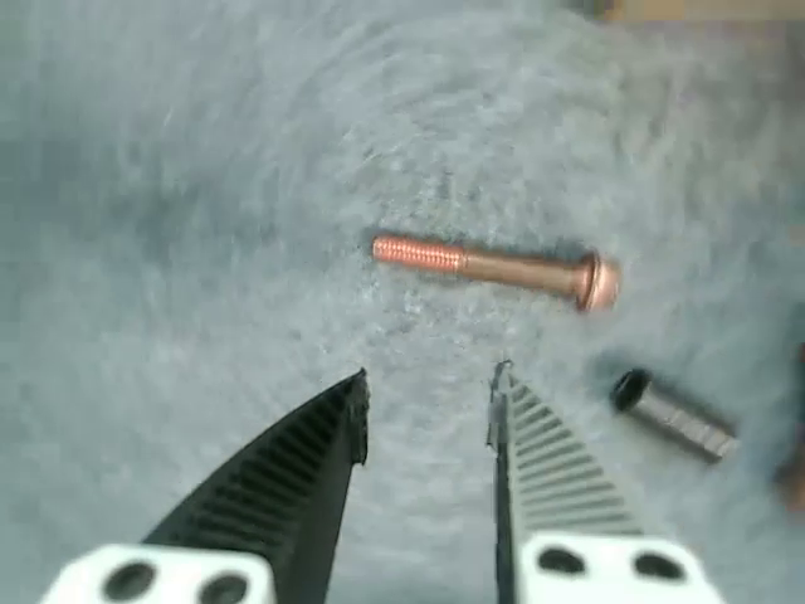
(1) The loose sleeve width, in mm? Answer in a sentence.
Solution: The loose sleeve is approximately 14mm in width.
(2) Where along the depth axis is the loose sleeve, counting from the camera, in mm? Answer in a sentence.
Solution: The picture puts the loose sleeve at a depth of 175mm.
